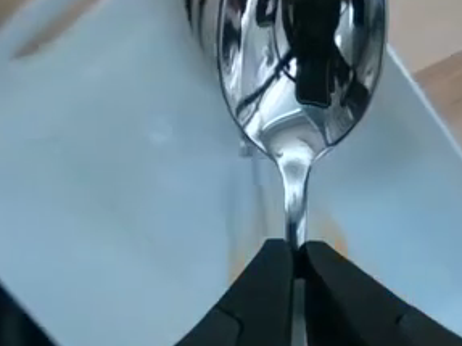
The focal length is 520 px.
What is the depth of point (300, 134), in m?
0.113
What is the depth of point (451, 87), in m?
0.228
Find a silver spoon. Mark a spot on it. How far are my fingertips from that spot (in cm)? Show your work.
Where the fingertips would meet: pixel (297, 261), depth ~ 11.0 cm
Silver spoon: pixel (300, 18), depth ~ 10.8 cm
Forward = object depth - fingertip depth = 10.8 - 11.0 = -0.2 cm
Right of the fingertips ~ 0.0 cm
Down from the fingertips ~ -5.1 cm
Distance = sqrt(forward**2 + right**2 + down**2) = sqrt((-0.2)**2 + 0.0**2 + (-5.1)**2) = 5.1 cm
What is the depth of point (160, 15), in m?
0.221
